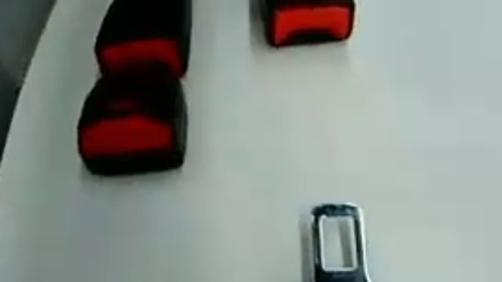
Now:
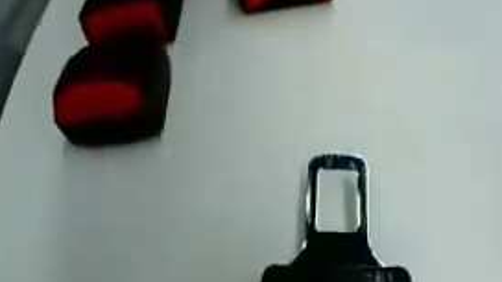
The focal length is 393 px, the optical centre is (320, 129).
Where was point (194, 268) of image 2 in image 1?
out of view
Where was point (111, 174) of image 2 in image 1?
[133, 203]
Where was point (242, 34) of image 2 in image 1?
[250, 70]
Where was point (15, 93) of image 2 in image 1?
[19, 116]
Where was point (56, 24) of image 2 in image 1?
[56, 46]
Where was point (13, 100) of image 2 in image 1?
[18, 123]
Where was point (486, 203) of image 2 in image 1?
[468, 227]
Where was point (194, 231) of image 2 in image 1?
[221, 257]
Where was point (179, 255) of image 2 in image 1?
[208, 279]
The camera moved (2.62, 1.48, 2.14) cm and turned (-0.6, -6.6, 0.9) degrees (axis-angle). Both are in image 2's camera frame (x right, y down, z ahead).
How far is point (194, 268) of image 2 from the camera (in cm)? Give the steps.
In image 1: out of view, so can't triangulate
Depth ≈ 13.9 cm
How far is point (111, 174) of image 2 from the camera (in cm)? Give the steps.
In image 1: (133, 203)
Lens distortion: too large to triangulate
Depth ≈ 16.0 cm
